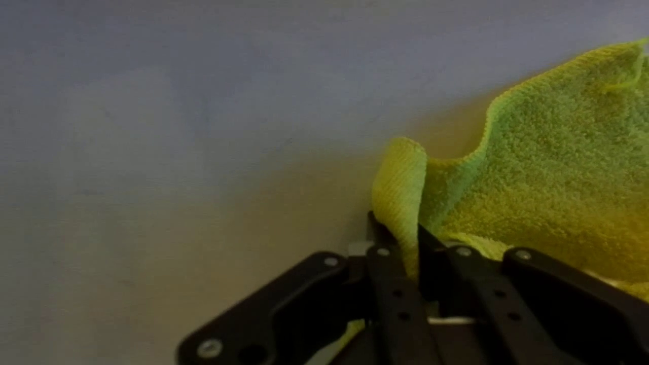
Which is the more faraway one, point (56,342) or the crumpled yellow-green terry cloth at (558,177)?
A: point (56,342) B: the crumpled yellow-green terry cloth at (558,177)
A
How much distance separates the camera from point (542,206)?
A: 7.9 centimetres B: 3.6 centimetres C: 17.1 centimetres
C
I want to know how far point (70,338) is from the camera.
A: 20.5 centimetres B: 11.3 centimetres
A
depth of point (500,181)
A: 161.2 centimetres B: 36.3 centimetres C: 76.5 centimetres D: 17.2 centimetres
D
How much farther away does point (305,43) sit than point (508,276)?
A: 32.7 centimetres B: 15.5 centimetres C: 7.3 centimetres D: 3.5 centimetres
C
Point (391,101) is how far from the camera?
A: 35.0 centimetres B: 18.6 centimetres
B
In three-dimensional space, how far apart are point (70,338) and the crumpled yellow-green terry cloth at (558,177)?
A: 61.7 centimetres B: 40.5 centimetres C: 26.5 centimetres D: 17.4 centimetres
C
